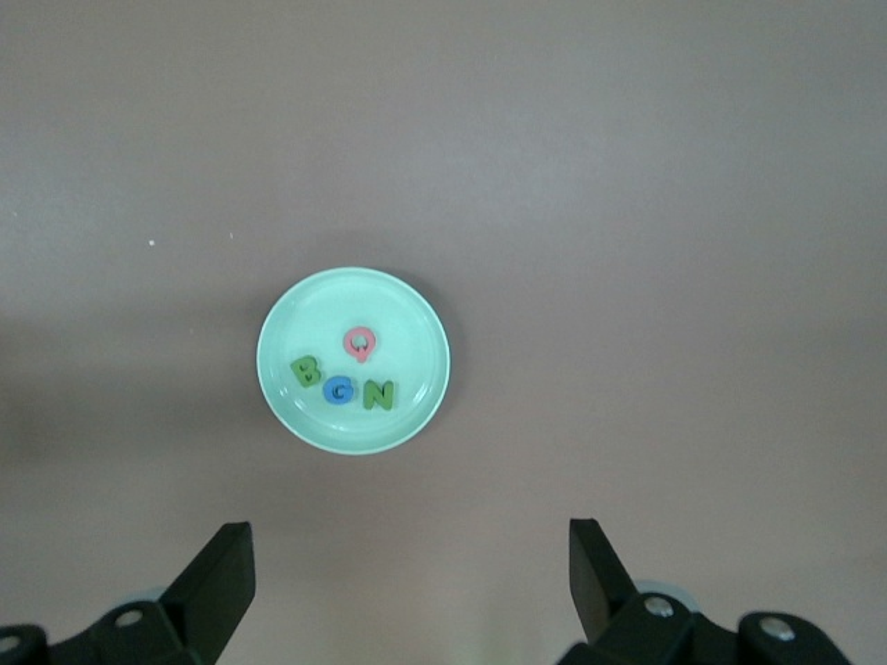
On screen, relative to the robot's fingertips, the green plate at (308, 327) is higher.
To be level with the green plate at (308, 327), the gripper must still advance 0.41 metres.
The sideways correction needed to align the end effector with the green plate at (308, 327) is 0.13 metres to the left.
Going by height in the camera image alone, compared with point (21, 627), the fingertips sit higher.
